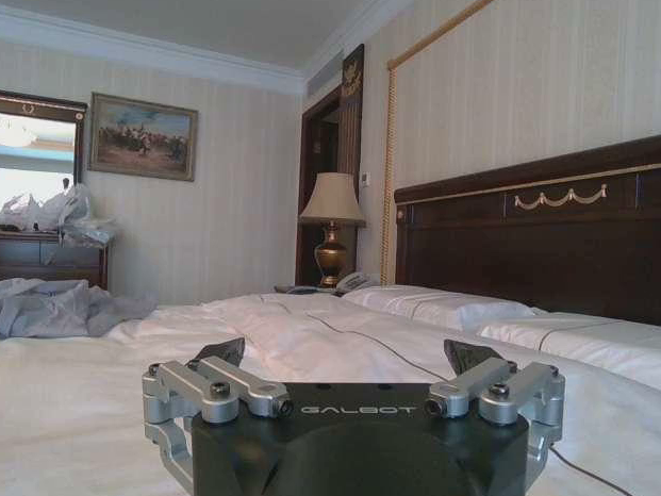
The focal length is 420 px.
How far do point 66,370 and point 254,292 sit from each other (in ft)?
10.096

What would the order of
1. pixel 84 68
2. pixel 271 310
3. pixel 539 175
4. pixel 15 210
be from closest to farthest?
pixel 271 310
pixel 539 175
pixel 15 210
pixel 84 68

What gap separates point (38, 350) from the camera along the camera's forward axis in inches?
32.06

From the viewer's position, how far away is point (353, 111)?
9.656ft

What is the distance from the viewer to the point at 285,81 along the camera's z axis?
12.810ft

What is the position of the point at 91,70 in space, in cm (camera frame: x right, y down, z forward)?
(-188.3, -139.7, 323.1)

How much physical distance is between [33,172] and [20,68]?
2.554 ft

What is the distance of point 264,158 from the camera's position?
3819 mm

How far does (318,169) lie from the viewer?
12.696 feet

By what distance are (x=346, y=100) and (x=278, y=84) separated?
1115 mm

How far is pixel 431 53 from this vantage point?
219.3 cm

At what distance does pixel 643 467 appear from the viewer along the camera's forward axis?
406 mm

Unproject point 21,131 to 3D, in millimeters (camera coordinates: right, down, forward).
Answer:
(-2271, -860, 3013)

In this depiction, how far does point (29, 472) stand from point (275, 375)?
1.285ft

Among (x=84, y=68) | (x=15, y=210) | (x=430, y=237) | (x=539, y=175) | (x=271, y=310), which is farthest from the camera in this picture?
(x=84, y=68)

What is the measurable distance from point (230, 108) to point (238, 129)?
197 millimetres

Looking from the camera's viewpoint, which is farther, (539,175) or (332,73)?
(332,73)

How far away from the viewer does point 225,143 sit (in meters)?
3.669

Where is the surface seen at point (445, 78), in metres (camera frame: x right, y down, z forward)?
(0.572, -0.847, 2.081)

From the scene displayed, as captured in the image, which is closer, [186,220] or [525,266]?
[525,266]

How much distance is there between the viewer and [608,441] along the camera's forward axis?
0.441 meters

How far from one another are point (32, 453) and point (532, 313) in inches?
56.79

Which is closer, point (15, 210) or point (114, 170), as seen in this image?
point (15, 210)
